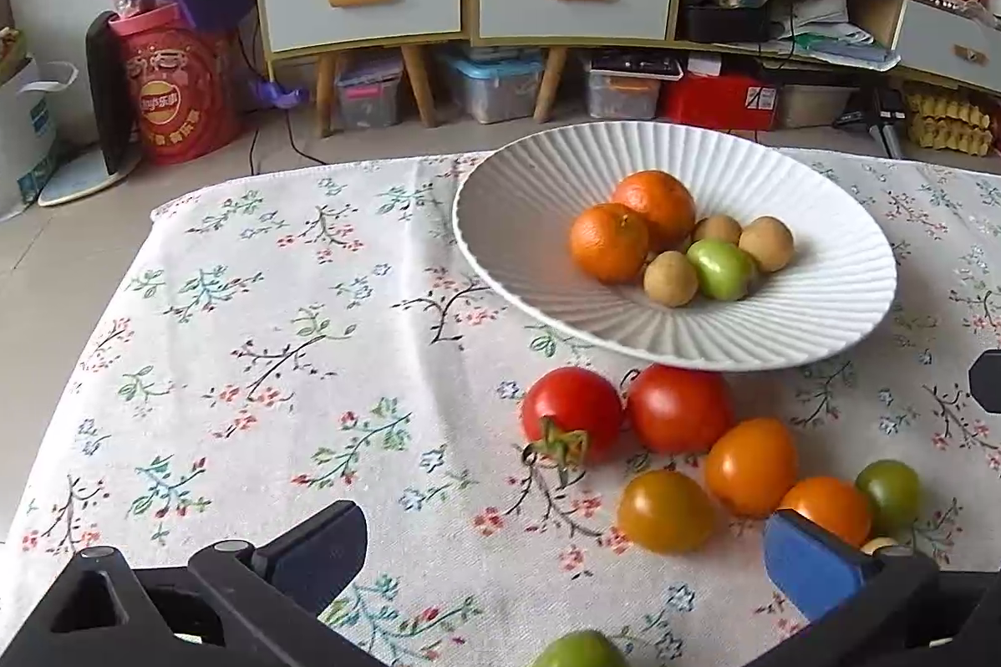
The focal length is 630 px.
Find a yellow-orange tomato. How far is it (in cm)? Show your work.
Location: (666, 511)
Opposite edges: (617, 511), (714, 511)
Span in pixels = 714 - 617 = 97 px
Real span ≈ 3.2 cm
Depth = focal length * real span / span in pixels = 630 * 3.2 / 97 = 20.8 cm
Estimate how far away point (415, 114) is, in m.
1.185
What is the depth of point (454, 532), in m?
0.206
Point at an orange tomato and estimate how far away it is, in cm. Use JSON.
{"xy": [752, 465], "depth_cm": 20.4}
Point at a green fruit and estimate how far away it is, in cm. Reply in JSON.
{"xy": [720, 268], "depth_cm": 27.5}
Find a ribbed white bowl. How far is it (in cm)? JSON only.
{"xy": [819, 331], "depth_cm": 23.4}
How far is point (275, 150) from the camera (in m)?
1.068
